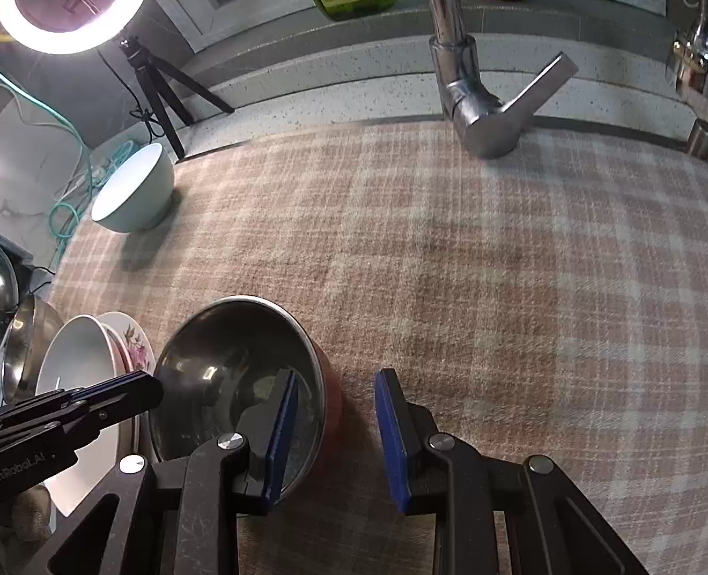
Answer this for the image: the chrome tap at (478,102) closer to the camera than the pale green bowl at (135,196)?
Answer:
Yes
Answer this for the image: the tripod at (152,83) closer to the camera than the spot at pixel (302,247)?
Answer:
No
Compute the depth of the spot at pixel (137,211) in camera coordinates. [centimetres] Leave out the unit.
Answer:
26.9
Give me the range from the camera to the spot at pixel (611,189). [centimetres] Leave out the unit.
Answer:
17.6
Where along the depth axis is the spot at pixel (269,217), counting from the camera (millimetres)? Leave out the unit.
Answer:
258
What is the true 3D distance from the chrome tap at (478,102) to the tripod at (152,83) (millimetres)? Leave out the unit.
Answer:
411
